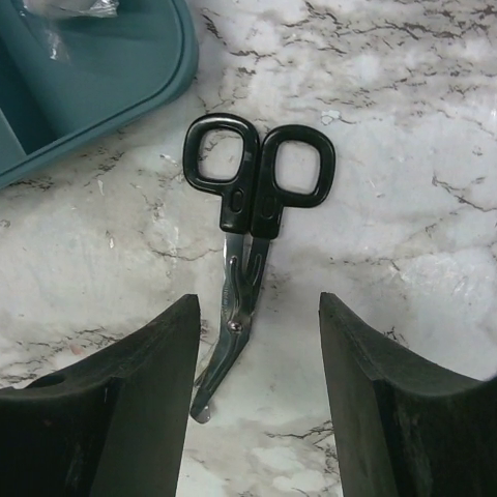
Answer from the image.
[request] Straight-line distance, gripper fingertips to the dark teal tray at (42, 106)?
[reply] 12.3 cm.
